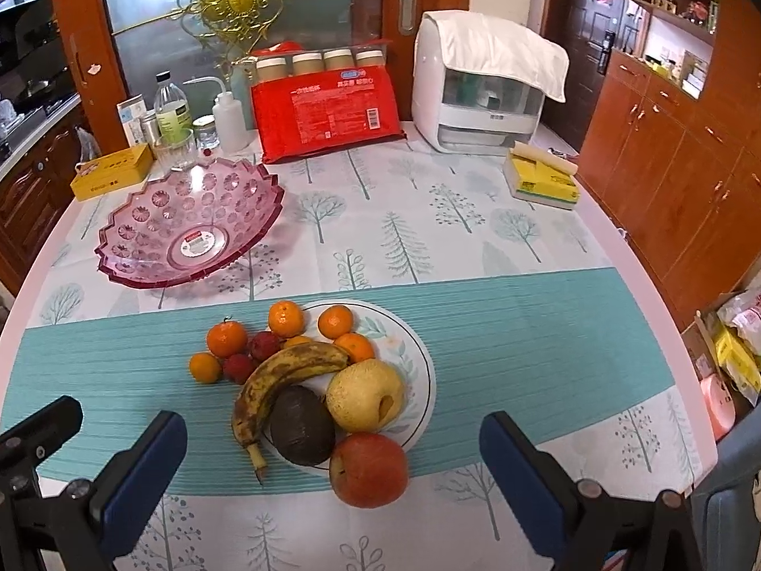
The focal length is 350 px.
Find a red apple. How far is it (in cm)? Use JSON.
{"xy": [369, 469], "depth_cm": 25.3}
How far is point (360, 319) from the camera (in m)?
0.403
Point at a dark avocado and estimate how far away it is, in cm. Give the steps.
Location: (301, 426)
Edges: (272, 443), (328, 411)
Size in pixels = sqrt((328 - 272)^2 + (443 - 411)^2) = 64 px
Real size: about 5.6 cm
Distance from the camera = focal length * real size / size in pixels = 350 * 5.6 / 64 = 30.6 cm
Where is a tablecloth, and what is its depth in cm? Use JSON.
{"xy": [531, 341], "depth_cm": 37.9}
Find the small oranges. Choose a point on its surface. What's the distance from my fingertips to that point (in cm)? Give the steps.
Where the fingertips would meet: pixel (336, 408), depth: about 12.9 cm
Small oranges: pixel (226, 338), depth: about 35.0 cm
Ahead = object depth - fingertip depth = 35.0 - 12.9 = 22.1 cm
Right of the fingertips: about -11.3 cm
Down from the fingertips: about -0.9 cm
Straight-line distance = sqrt(ahead^2 + right^2 + down^2) = sqrt(22.1^2 + (-11.3)^2 + (-0.9)^2) = 24.8 cm
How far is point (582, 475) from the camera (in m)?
0.277
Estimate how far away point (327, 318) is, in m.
0.369
